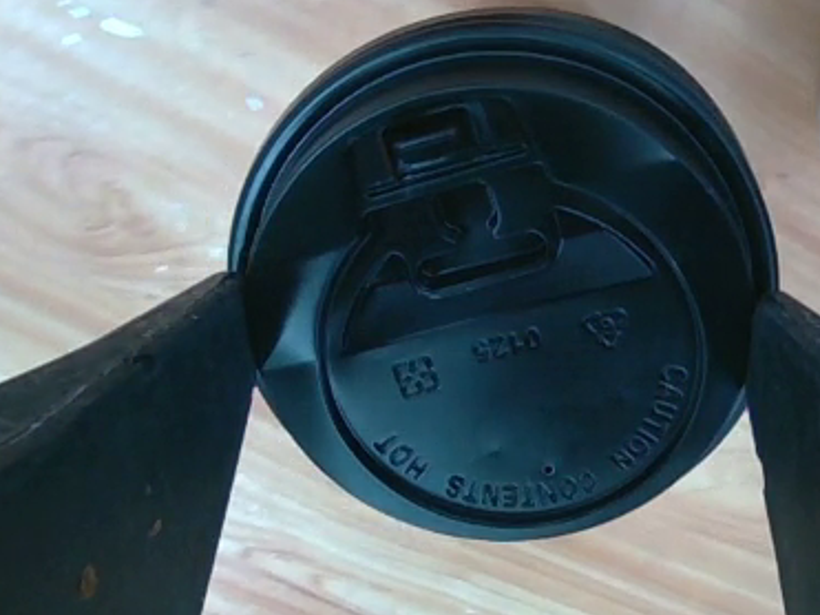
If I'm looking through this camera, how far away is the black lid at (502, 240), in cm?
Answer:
~14 cm
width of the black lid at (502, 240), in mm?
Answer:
~79 mm
